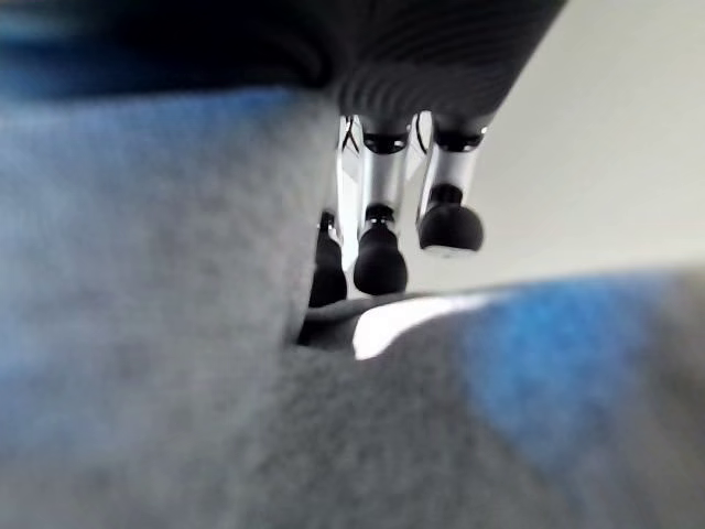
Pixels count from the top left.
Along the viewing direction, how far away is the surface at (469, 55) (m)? 0.063 m.
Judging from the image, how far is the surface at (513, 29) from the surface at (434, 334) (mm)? 52 mm.
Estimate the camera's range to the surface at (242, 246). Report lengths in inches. 2.3 in.
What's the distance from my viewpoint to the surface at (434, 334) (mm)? 59 mm.
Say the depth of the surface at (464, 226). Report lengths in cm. 12.6 cm.
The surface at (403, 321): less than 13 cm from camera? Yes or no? Yes.
